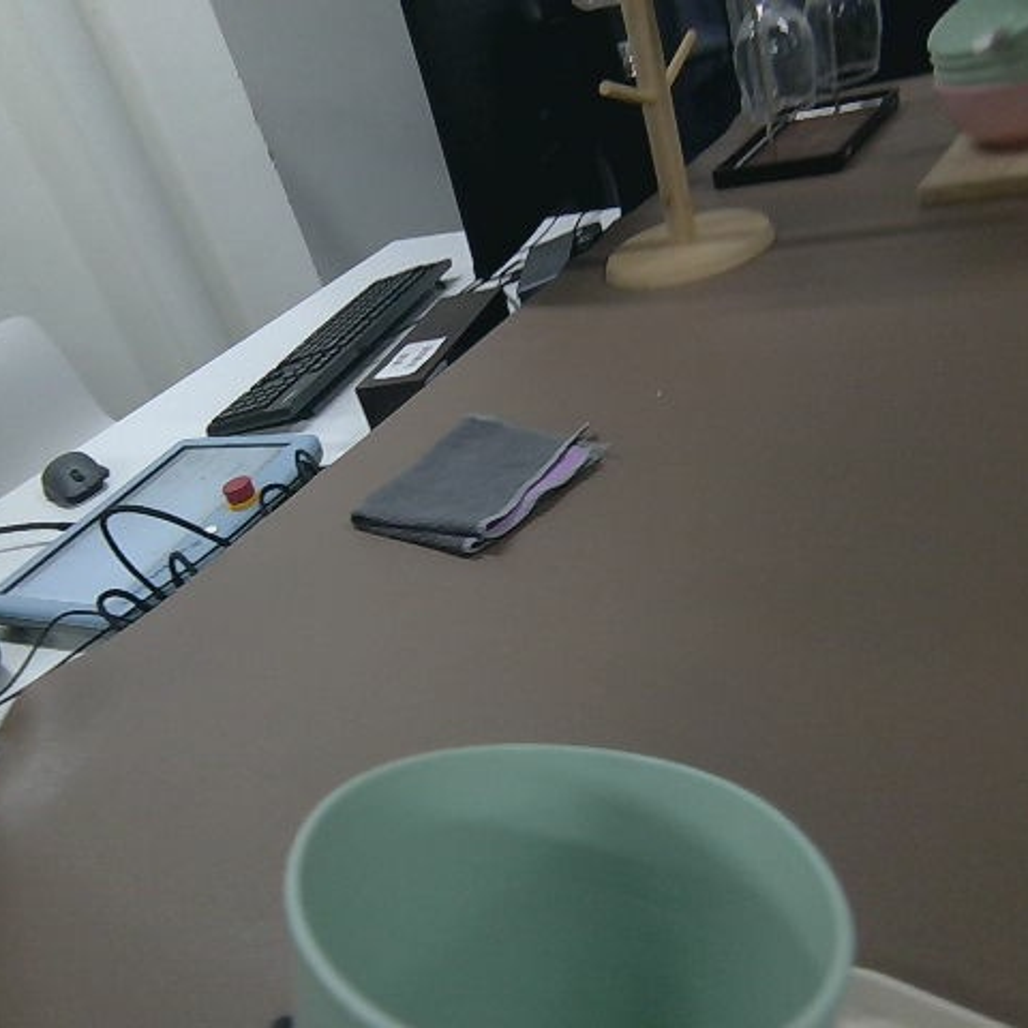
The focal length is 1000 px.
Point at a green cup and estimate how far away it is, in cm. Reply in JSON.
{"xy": [485, 887], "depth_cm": 17.1}
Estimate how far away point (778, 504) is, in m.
0.52
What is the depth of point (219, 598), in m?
0.62
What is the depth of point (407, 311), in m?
1.35
